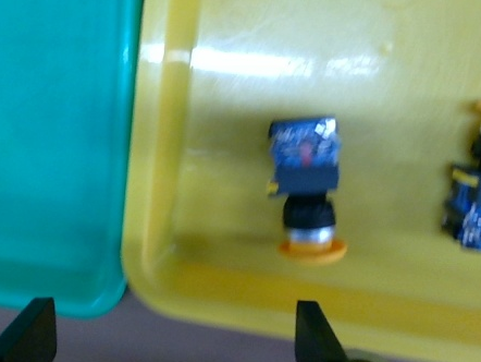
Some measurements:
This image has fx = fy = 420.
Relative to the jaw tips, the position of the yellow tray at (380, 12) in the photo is higher.
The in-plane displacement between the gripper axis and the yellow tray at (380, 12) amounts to 0.11 m to the right and 0.13 m up.
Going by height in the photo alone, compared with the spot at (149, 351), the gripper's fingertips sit higher.
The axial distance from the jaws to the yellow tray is 0.08 m.
